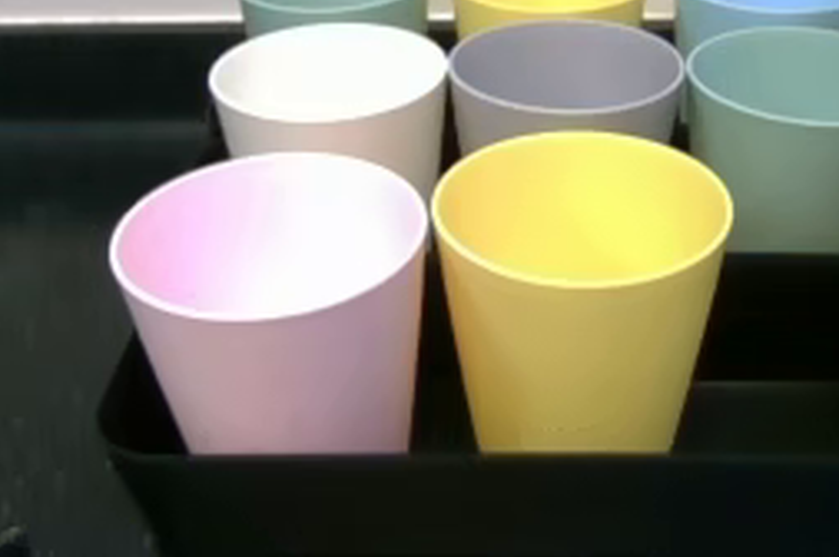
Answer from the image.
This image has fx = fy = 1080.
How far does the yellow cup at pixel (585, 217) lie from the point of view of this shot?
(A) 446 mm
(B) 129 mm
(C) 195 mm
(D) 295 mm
(D)
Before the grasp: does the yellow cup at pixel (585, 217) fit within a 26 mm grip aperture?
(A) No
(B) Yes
(A)
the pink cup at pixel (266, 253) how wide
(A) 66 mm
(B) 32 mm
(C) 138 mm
(A)
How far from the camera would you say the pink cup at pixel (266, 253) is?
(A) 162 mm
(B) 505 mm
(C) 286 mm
(C)
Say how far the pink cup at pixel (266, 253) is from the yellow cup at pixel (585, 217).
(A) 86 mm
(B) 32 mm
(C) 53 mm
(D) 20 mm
(A)
